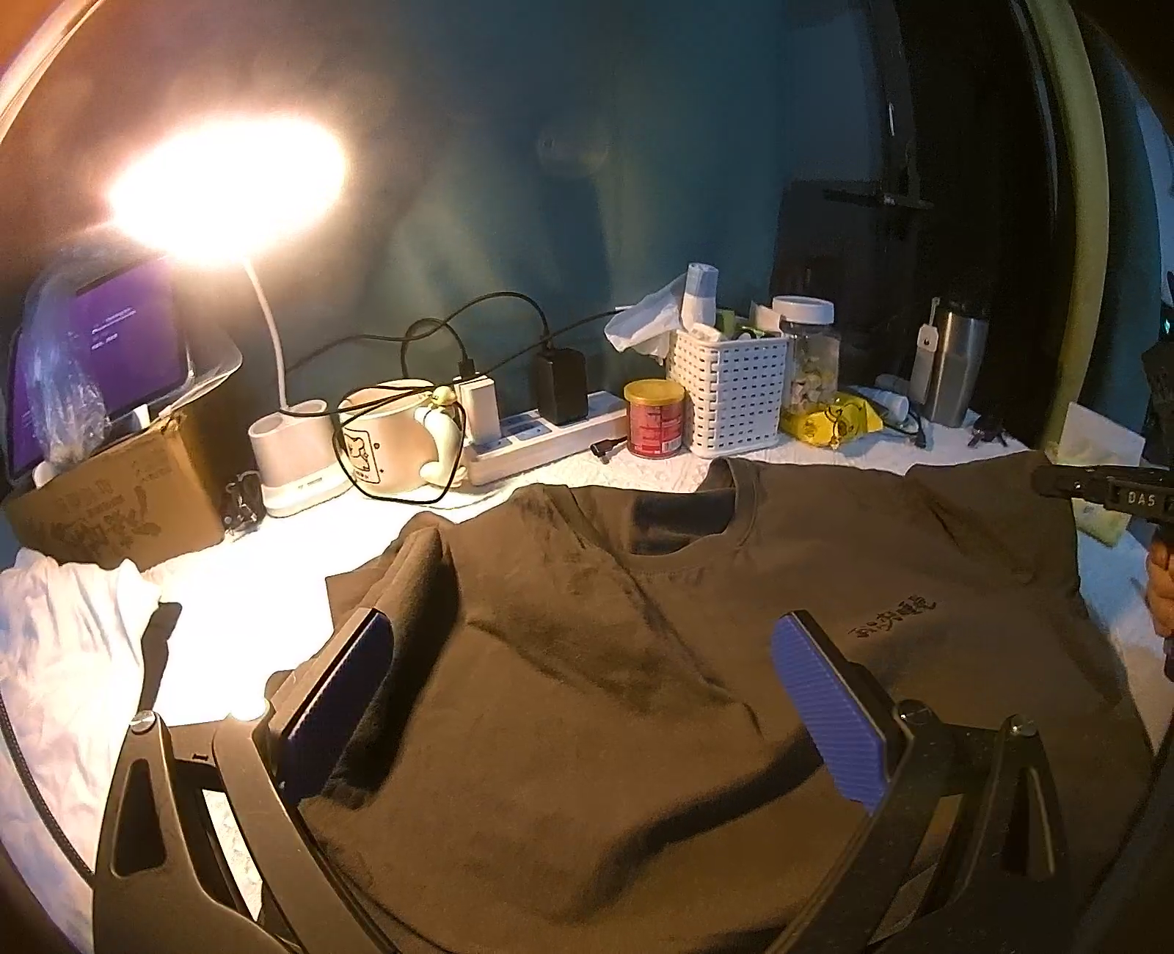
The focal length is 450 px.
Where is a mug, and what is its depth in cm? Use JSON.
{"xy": [389, 441], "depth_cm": 36.7}
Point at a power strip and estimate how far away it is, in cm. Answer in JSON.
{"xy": [542, 441], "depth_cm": 41.5}
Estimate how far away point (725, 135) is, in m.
0.30
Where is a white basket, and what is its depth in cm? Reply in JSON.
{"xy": [733, 397], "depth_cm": 38.8}
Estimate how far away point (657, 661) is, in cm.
21.3
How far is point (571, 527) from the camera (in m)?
0.30
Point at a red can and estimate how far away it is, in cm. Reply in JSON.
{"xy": [654, 418], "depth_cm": 40.2}
